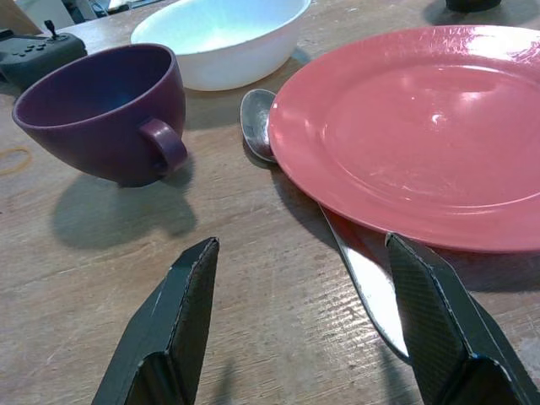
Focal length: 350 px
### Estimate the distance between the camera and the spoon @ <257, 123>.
Its depth is about 23.3 centimetres.

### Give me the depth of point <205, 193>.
Somewhere near 21.7 centimetres.

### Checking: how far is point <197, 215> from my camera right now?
Point <197, 215> sits about 20.5 centimetres away.

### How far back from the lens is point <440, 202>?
It's roughly 16.8 centimetres from the lens.

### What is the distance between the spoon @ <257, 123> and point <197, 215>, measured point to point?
Roughly 7.6 centimetres.

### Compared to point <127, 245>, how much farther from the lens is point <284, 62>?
10.1 centimetres behind.

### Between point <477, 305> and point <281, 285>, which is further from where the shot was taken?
Point <281, 285> is deeper.

